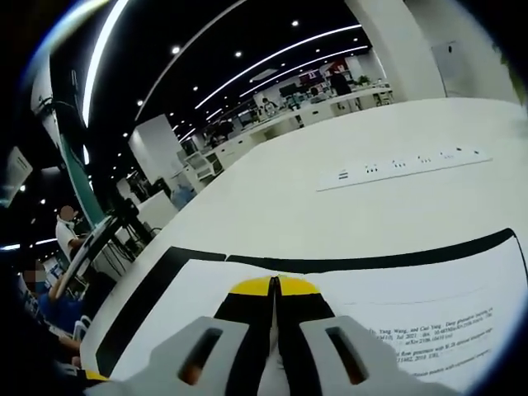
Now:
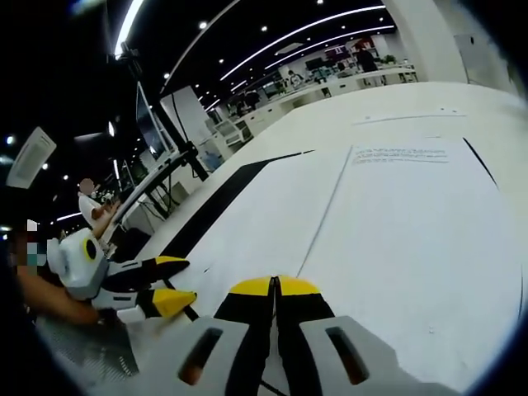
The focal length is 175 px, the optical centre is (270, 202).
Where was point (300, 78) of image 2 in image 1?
[274, 106]
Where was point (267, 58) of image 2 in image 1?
[242, 85]
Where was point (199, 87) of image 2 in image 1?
[173, 116]
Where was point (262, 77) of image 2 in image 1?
[238, 106]
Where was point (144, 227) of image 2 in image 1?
[111, 272]
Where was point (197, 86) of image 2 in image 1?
[172, 114]
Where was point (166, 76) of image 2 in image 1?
[139, 103]
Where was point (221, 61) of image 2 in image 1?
[195, 88]
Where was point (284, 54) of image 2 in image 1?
[258, 80]
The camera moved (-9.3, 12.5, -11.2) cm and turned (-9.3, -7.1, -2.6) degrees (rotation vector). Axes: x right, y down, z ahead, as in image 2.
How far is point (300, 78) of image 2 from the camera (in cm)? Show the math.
Match in image 1: (274, 106)
Lens distortion: too large to triangulate
Depth by eye ≈ 447.6 cm
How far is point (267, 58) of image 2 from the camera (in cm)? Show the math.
Match in image 1: (242, 85)
Lens distortion: too large to triangulate
Depth by eye ≈ 436.0 cm
